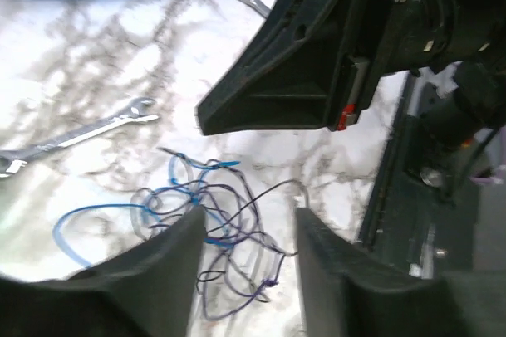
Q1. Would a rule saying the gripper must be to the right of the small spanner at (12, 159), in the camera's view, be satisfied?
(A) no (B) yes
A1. B

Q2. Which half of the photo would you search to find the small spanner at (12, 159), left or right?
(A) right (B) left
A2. B

